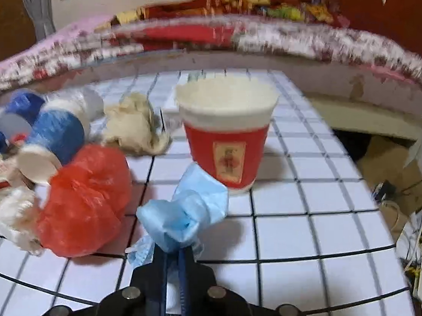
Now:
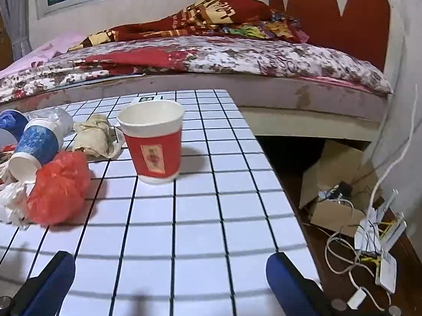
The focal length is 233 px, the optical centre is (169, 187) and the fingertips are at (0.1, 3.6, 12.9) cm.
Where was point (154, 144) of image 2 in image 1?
[234, 142]
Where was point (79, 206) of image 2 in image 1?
[115, 232]
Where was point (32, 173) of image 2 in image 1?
[47, 176]
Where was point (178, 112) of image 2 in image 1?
[266, 99]
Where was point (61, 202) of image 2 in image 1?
[88, 227]
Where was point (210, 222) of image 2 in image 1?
[305, 260]
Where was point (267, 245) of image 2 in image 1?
[371, 294]
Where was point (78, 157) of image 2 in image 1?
[111, 156]
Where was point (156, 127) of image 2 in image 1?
[237, 119]
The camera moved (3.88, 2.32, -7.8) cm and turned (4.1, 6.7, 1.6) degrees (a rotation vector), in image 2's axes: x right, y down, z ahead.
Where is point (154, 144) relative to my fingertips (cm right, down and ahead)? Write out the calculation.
In image 1: (234, 142)
Lens distortion: small
Corrected for the turn = (234, 142) rotated by (-4.1, -6.7, -1.6) degrees = (204, 159)
Disparity in x = 204 - 154 = 50 px
Pixels from centre = 204 - 169 = 35 px
Depth = (focal length * move right - pixels from centre * move ahead) / disparity = (233 * 3.88 - 35 * (-7.8)) / 50 = (904.04 - (-273)) / 50 = 1177.04 / 50 = 23.5 cm
Right of the camera = (x - centre x) * depth / focal length = (154 - 169) * 23.5 / 233 = -1.5 cm
Down from the camera = (y - centre y) * depth / focal length = (144 - 187) * 23.5 / 233 = -4.3 cm
Offset = (right, down, depth) - fingertips = (-1.5, -4.3, 23.5) - (0.1, 3.6, 12.9) = (-1.6, -7.9, 10.6) cm
Between the fingers? no
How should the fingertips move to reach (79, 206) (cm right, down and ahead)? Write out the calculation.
In image 1: (115, 232)
Lens distortion: small
Corrected for the turn = (115, 232) rotated by (-4.1, -6.7, -1.6) degrees = (86, 253)
Disparity in y = 253 - 206 = 47 px
Pixels from centre = 253 - 187 = 66 px
Depth = (focal length * move down - pixels from centre * move ahead) / disparity = (233 * 2.32 - 66 * (-7.8)) / 47 = (540.56 - (-514.8)) / 47 = 1055.36 / 47 = 22.5 cm
Right of the camera ~ -9.2 cm
Down from the camera ~ 2.0 cm
Offset = (right, down, depth) - fingertips = (-9.2, 2.0, 22.5) - (0.1, 3.6, 12.9) = (-9.3, -1.6, 9.6) cm
Between the fingers? no
